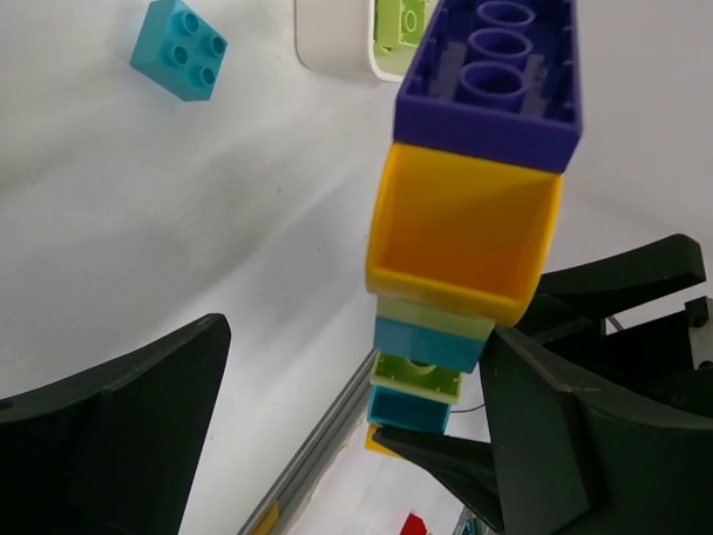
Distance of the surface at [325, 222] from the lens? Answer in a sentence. The estimated depth of the surface at [325, 222] from the camera is 348 mm.
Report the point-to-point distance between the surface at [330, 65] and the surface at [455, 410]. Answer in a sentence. The distance separating the surface at [330, 65] and the surface at [455, 410] is roughly 540 mm.
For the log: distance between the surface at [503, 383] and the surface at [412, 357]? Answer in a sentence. In the real scene, the surface at [503, 383] and the surface at [412, 357] are separated by 30 mm, point to point.
